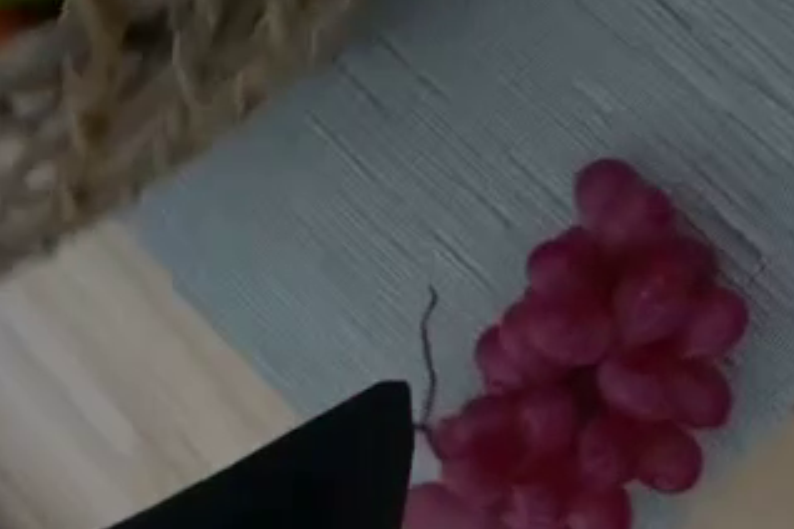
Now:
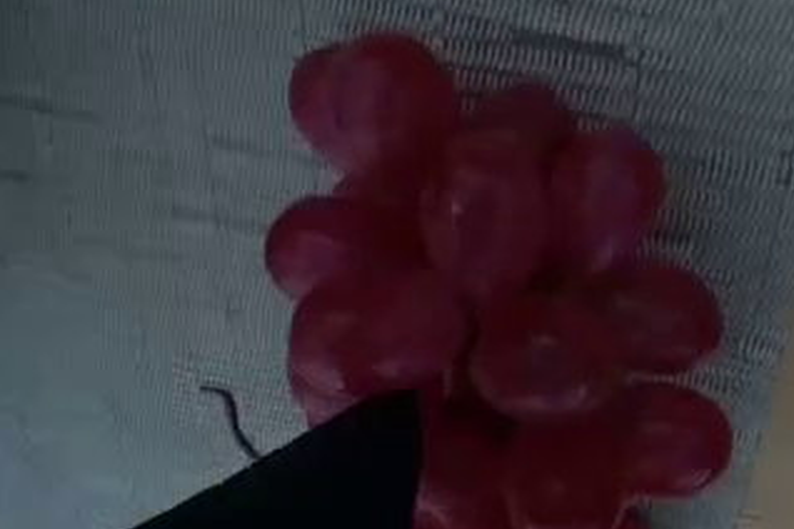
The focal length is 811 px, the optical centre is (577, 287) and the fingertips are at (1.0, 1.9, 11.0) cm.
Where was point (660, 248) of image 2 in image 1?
[719, 363]
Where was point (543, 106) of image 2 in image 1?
[706, 257]
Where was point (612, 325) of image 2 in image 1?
[678, 387]
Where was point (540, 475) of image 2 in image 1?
[606, 438]
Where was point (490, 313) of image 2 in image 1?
[625, 350]
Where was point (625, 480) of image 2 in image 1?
[640, 465]
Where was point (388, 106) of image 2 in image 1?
[641, 225]
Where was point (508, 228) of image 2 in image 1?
[661, 316]
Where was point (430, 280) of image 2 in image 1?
[614, 318]
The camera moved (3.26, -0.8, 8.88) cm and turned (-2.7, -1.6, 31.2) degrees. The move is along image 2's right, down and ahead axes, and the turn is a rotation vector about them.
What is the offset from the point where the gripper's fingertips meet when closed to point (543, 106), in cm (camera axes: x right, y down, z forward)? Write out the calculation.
Same point in image 1: (706, 257)
Lens distortion: small
Corrected for the turn = (706, 257) rotated by (2.7, 1.6, -31.2) degrees = (684, 151)
Shift in x = 684 - 543 = 141 px
Pixels from centre = 684 - 577 = 107 px
Depth = (focal length * move right - pixels from centre * move ahead) / shift = (811 * 3.26 - 107 * 8.88) / 141 = (2643.86 - 950.16) / 141 = 1693.7 / 141 = 12.0 cm
Right of the camera = (x - centre x) * depth / focal length = (543 - 577) * 12.0 / 811 = -0.5 cm
Down from the camera = (y - centre y) * depth / focal length = (106 - 287) * 12.0 / 811 = -2.7 cm
From the fingertips = (right, down, depth) - fingertips = (-0.5, -2.7, 12.0) - (1.0, 1.9, 11.0) = (-1.5, -4.6, 1.0) cm
If I closed now, would that point be between the fingertips? no
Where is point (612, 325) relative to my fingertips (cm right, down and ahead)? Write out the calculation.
Same point in image 1: (678, 387)
Lens distortion: small
Corrected for the turn = (678, 387) rotated by (2.7, 1.6, -31.2) degrees = (727, 278)
Shift in x = 727 - 612 = 115 px
Pixels from centre = 727 - 577 = 150 px
Depth = (focal length * move right - pixels from centre * move ahead) / shift = (811 * 3.26 - 150 * 8.88) / 115 = (2643.86 - 1332) / 115 = 1311.86 / 115 = 11.4 cm
Right of the camera = (x - centre x) * depth / focal length = (612 - 577) * 11.4 / 811 = 0.5 cm
Down from the camera = (y - centre y) * depth / focal length = (325 - 287) * 11.4 / 811 = 0.5 cm
From the fingertips = (right, down, depth) - fingertips = (0.5, 0.5, 11.4) - (1.0, 1.9, 11.0) = (-0.5, -1.4, 0.4) cm
If I closed now, would that point be between the fingertips? maybe
